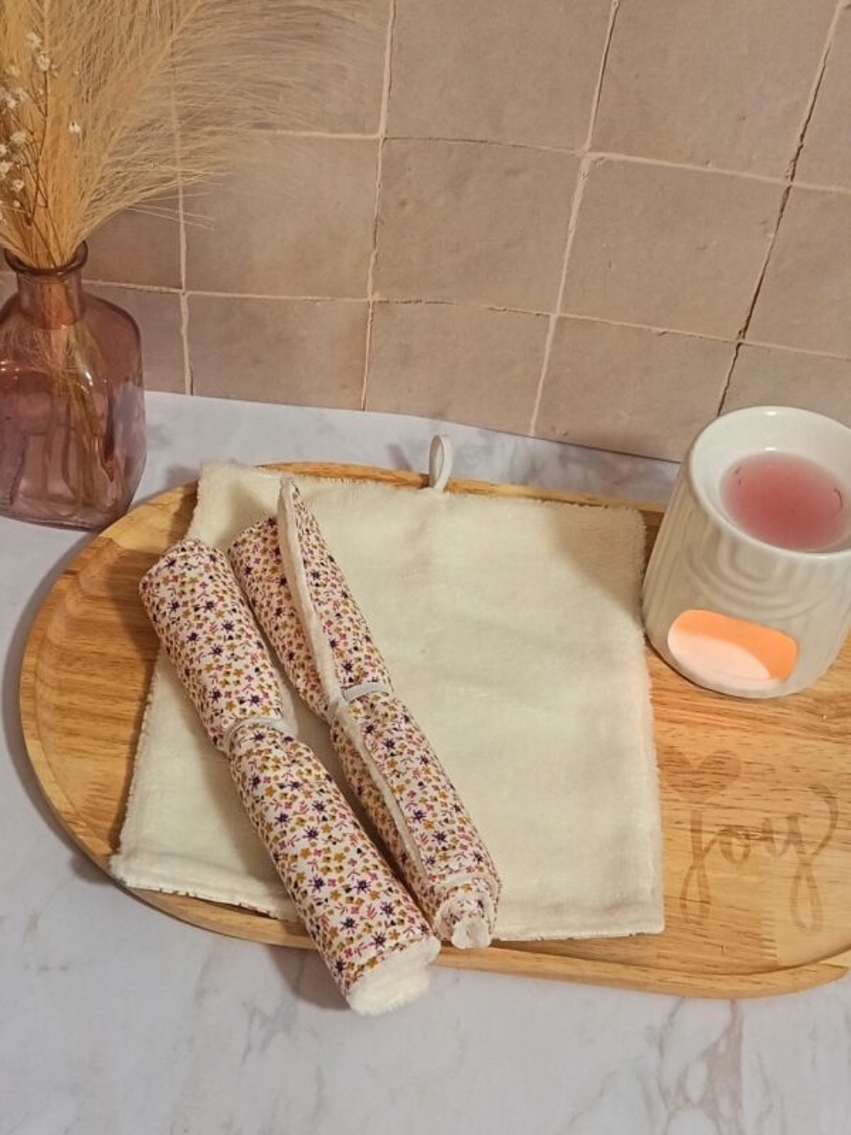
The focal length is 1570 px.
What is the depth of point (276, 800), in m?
0.688
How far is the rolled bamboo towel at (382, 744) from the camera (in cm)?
73.3
